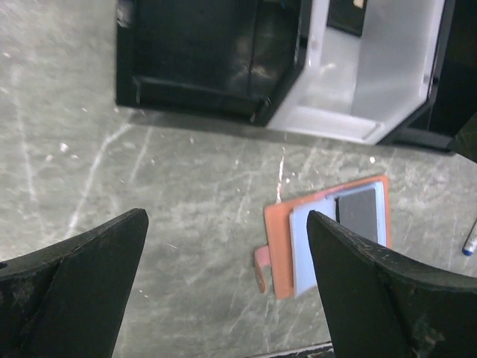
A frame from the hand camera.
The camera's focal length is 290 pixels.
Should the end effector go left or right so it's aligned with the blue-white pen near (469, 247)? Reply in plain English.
Measured against the claw, the blue-white pen near (469, 247) lies right.
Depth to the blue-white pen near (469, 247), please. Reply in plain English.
The blue-white pen near (469, 247) lies at roughly 41.4 cm from the camera.
